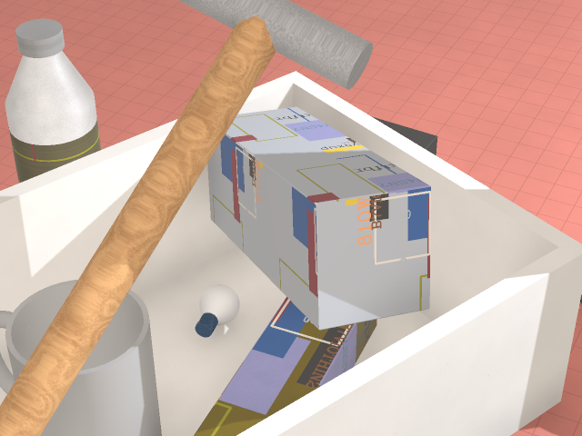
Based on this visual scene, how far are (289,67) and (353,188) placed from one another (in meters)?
0.464

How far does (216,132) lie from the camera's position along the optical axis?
22.69 inches

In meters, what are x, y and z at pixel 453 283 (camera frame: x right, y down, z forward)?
(0.104, 0.042, 0.730)

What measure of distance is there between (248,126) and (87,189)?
10.9cm

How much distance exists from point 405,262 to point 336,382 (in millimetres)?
89

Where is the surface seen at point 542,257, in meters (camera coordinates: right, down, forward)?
(0.139, 0.022, 0.632)

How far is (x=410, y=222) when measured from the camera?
0.605m

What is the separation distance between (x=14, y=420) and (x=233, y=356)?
210 mm

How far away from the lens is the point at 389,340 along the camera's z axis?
750 mm

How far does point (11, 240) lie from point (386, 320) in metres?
0.252

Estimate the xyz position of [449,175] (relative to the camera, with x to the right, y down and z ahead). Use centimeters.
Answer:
(9.6, -2.6, 69.6)

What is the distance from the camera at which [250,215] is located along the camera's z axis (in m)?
0.688

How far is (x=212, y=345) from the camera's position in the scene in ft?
2.448

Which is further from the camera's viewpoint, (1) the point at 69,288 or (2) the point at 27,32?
(2) the point at 27,32

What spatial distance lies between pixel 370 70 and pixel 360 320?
18.58 inches

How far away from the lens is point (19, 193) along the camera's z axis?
0.683 metres

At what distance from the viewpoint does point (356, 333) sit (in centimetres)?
71.4

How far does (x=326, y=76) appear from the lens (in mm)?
581

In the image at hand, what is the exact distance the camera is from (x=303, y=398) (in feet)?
1.792
